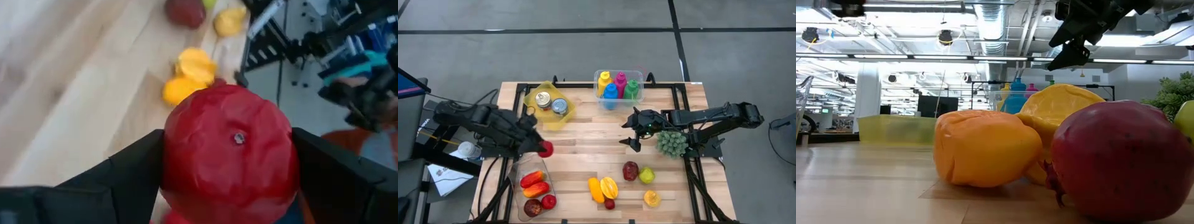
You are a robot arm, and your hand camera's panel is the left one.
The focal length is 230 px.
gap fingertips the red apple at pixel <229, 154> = 3 centimeters.
